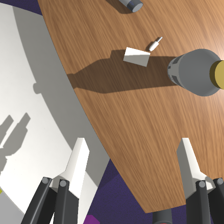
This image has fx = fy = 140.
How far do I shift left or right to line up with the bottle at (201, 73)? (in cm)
7.7 centimetres to the right or so.
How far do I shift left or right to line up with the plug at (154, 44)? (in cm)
4.8 centimetres to the right or so.
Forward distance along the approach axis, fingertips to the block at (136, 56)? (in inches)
That'd be 8.5 inches.
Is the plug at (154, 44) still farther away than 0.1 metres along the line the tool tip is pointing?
Yes
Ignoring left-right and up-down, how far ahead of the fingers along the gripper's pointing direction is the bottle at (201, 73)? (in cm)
6.8 centimetres ahead.
